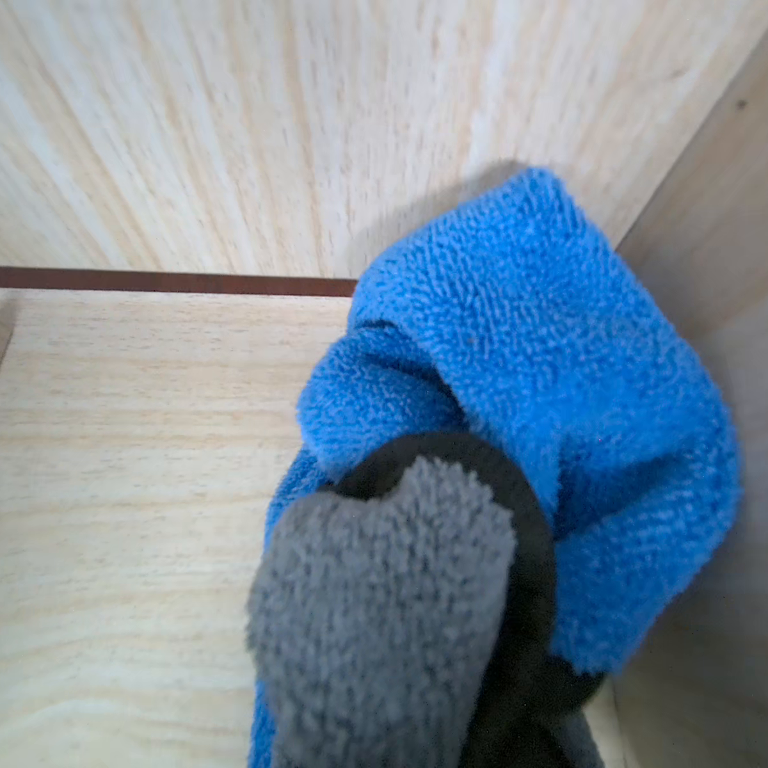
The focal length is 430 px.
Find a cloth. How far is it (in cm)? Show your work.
Position in the image: (511, 340)
Endpoints: (345, 335), (739, 492)
Apparent size = √((739 - 345)² + (492 - 335)²) = 424 px
Actual size ≈ 7.4 cm
Distance from the camera = focal length × actual size / apparent size = 430 × 7.4 / 424 = 7.5 cm
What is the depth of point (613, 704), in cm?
11.6
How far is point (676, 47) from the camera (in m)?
0.067
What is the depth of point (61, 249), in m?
0.105
